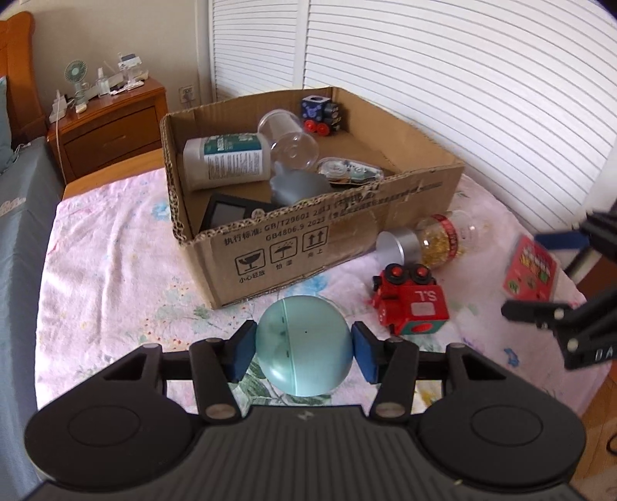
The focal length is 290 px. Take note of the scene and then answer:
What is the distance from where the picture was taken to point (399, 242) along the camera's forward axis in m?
0.215

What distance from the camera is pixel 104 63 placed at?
0.816 meters

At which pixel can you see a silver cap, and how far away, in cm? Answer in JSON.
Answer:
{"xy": [398, 247], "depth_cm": 21.5}

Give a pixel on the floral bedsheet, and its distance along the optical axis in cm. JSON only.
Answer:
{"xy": [115, 269], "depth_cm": 23.0}

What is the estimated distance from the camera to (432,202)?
0.801 ft

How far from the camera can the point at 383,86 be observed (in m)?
0.538

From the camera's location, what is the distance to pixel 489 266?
10.12 inches

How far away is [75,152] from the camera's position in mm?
729

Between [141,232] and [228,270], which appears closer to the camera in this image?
[228,270]

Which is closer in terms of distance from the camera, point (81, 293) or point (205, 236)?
point (205, 236)

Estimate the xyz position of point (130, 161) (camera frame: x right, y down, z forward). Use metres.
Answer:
(-0.261, -0.146, 0.354)

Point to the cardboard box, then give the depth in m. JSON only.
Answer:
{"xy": [308, 246], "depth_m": 0.207}

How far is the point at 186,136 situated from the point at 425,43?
471 millimetres

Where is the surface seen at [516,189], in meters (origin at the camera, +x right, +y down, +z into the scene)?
(0.391, -0.128, 0.411)

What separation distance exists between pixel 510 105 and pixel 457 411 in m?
0.523

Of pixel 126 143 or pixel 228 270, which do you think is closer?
pixel 228 270

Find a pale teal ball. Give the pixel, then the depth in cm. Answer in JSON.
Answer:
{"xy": [304, 347], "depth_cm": 12.7}

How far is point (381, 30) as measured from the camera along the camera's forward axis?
453 mm

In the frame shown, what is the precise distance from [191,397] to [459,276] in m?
0.252

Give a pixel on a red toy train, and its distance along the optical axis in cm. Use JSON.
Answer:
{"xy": [410, 303], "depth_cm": 19.4}

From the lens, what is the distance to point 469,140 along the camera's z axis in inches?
17.69

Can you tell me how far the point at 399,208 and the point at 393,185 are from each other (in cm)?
2.9
